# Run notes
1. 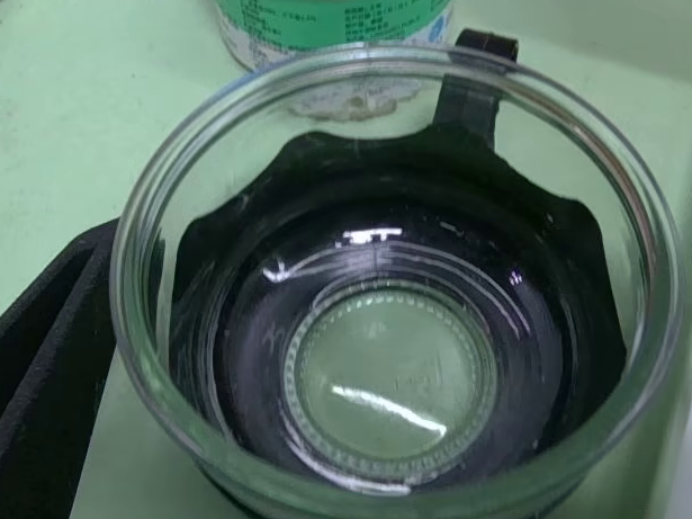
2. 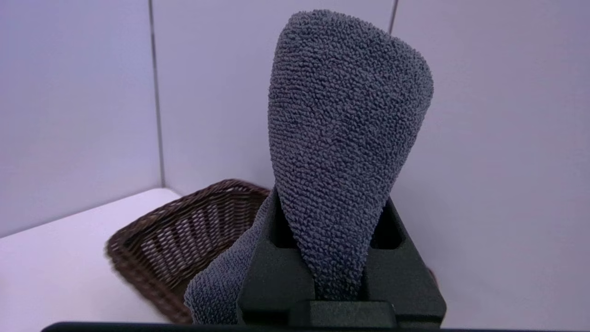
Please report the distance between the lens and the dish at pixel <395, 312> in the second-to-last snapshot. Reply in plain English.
Around 14.0 cm.
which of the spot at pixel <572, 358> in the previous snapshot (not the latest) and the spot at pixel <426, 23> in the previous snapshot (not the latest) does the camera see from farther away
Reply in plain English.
It would be the spot at pixel <426, 23> in the previous snapshot (not the latest).
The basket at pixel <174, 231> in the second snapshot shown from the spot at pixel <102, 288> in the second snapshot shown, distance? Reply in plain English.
About 12.0 cm apart.
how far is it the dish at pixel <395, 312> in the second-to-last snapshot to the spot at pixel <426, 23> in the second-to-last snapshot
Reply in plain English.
The distance is about 7.2 cm.
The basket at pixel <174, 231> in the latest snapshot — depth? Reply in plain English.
The depth is 35.7 cm.
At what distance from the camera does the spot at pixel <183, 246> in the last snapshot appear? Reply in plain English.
Around 37.0 cm.
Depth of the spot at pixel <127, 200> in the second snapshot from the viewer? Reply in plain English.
Somewhere near 55.2 cm.
